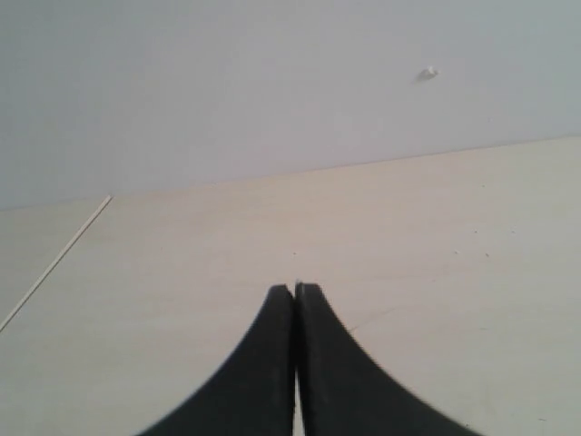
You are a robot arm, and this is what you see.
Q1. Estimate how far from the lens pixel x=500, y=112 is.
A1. Approximately 60.5 cm.

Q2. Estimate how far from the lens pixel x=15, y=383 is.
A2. Approximately 39.0 cm.

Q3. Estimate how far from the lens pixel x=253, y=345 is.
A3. Approximately 8.5 cm.

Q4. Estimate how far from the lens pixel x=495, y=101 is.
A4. Approximately 59.7 cm.

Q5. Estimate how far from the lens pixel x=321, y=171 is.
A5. Approximately 67.0 cm.

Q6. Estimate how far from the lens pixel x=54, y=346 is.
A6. Approximately 42.4 cm.

